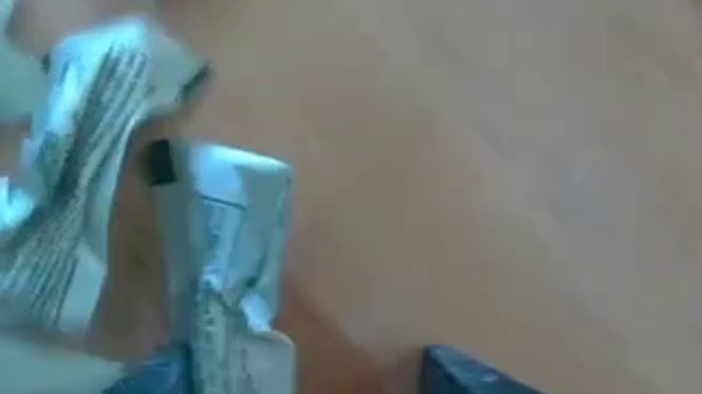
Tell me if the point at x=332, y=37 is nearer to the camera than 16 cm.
Yes.
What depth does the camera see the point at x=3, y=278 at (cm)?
9.0 cm from the camera.
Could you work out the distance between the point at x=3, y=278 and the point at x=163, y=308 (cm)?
Close to 2.4 cm.
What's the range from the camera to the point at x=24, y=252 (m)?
Somewhere near 0.090 m.
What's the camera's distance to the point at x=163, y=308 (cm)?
I'd estimate 10.4 cm.
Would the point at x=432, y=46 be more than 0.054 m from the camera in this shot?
Yes.
